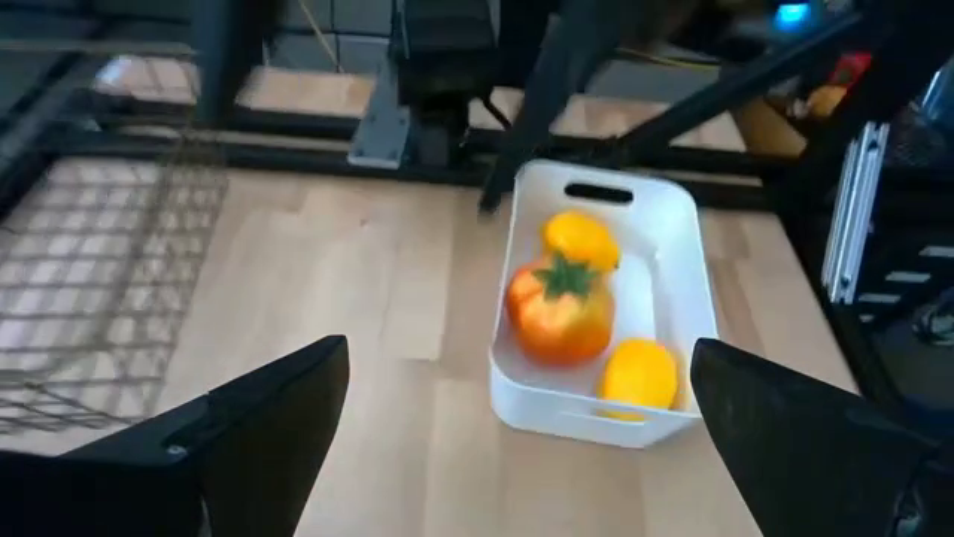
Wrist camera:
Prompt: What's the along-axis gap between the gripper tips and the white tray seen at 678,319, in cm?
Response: Still 22.9 cm.

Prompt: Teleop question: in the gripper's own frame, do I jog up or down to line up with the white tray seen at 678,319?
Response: To aim directly at the white tray seen at 678,319, the end effector must shift, in its own frame, down.

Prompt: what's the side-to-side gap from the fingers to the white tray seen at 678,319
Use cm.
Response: Roughly 13.6 cm right for the white tray seen at 678,319.

